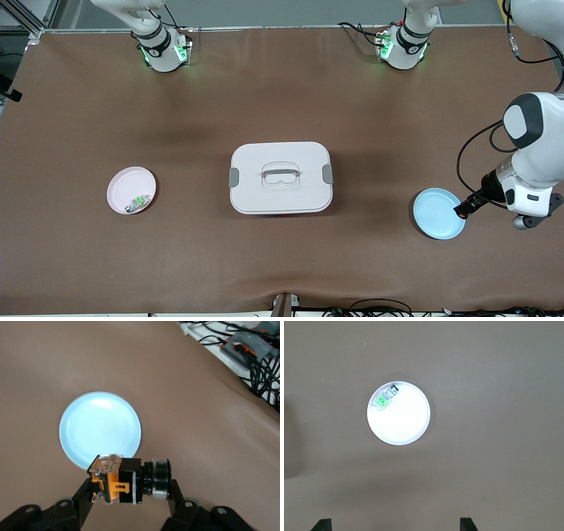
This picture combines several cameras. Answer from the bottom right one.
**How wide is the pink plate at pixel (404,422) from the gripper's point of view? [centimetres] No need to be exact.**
Approximately 18 centimetres

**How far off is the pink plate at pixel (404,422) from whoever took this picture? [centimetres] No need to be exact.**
Approximately 65 centimetres

